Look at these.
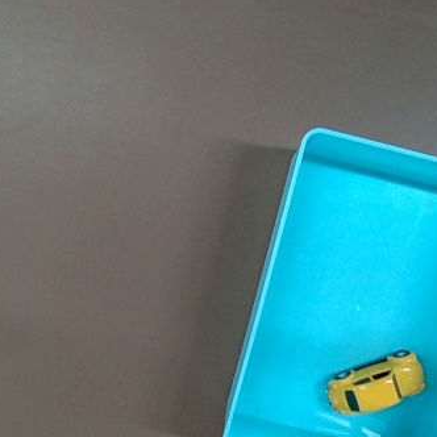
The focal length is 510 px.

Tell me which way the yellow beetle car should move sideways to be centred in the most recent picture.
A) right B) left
B
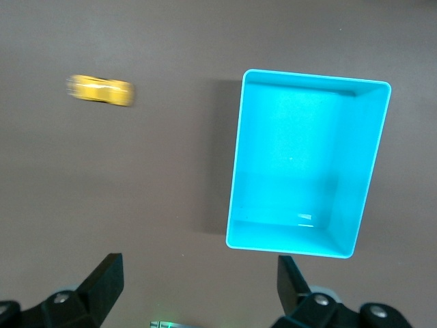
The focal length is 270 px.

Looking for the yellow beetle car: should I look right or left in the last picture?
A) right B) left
B
